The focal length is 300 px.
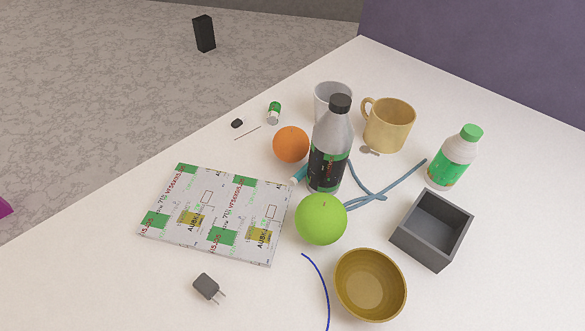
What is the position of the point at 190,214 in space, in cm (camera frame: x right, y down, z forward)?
(-16.3, 7.8, 47.8)

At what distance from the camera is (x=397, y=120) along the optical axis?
62.6 centimetres

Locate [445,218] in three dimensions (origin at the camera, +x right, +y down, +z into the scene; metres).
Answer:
(0.254, 0.087, 0.493)

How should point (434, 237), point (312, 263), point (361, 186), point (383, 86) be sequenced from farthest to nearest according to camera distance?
point (383, 86) → point (361, 186) → point (434, 237) → point (312, 263)

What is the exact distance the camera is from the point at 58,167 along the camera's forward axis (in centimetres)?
162.9

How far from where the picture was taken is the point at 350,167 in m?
0.565

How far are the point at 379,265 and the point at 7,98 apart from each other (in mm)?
2598

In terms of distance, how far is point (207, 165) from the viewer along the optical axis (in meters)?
0.558

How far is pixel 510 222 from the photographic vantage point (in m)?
0.513

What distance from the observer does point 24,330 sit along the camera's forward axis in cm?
37.3

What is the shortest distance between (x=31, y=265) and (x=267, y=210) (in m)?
0.343

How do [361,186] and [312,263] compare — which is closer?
[312,263]

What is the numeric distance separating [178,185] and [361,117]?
0.412 meters

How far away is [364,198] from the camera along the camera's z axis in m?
0.522

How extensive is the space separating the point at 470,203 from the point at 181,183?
0.513m

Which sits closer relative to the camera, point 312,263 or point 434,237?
point 312,263

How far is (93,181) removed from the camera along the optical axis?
5.204 feet

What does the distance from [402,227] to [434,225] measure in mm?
94

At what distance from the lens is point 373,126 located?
57.5cm

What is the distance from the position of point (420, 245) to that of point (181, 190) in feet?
1.275

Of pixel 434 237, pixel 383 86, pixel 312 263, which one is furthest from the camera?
pixel 383 86

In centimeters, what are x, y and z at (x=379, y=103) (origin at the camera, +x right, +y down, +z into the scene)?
(17.5, -12.5, 60.1)

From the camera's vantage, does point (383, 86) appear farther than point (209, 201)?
Yes
